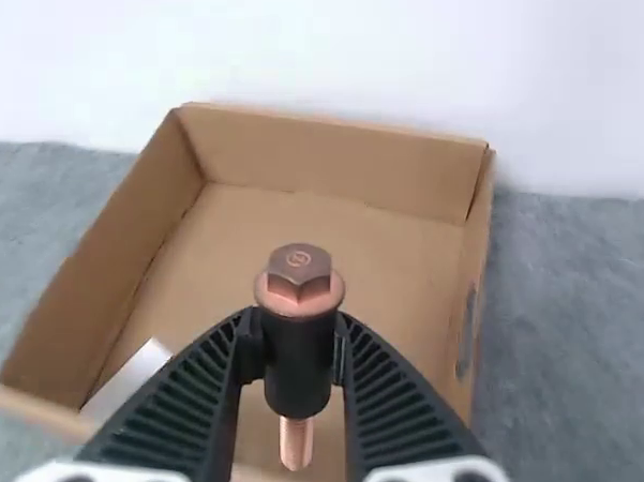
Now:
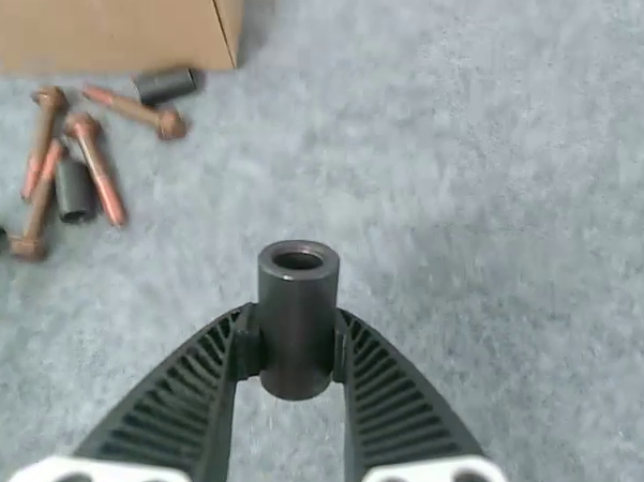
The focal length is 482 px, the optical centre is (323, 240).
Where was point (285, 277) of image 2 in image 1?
moved
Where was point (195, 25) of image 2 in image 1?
out of view
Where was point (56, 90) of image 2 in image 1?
out of view
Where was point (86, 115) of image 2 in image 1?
out of view
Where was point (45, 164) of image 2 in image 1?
out of view
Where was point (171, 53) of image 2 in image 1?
out of view
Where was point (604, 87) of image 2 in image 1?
out of view
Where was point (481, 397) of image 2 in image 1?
out of view
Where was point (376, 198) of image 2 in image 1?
out of view
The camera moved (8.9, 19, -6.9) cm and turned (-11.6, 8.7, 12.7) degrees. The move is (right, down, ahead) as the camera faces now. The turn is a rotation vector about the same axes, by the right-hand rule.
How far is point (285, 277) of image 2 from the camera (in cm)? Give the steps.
Match in image 1: it moved, so can't triangulate
Depth: about 11.1 cm
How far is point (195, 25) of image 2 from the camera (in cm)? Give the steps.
Match in image 1: out of view, so can't triangulate
Depth: about 27.6 cm
